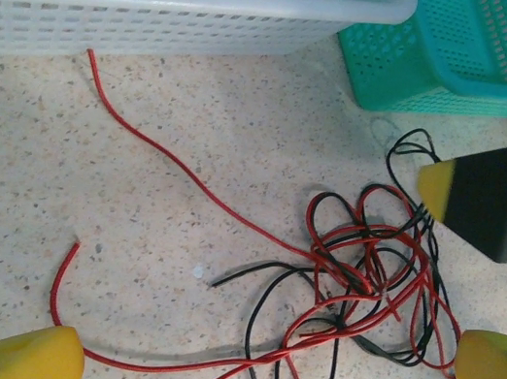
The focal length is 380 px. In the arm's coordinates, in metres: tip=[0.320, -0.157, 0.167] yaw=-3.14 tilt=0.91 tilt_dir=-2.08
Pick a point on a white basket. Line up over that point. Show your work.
White basket: at (4, 16)
Spot straight below the gripper: (128, 332)
Gap right in the image: about -0.082 m
Gap up in the image: about 0.137 m
Image right, in the arm's axes = (cos(yaw), sin(yaw)) = (cos(-3.14), sin(-3.14)) = (-1.000, -0.002)
Image up, in the arm's axes = (-sin(yaw), cos(yaw)) = (0.002, -1.000)
Move = gap right * image right + gap up * image up = -0.082 * (-1.000, -0.002) + 0.137 * (0.002, -1.000) = (0.082, -0.137) m
Target = tip + move = (0.320, -0.157) + (0.082, -0.137) = (0.402, -0.294) m
Distance to move = sqrt(0.082^2 + (-0.137)^2) = 0.160 m
Lined up to begin with (within 0.02 m)? 0.160 >= 0.02, so no
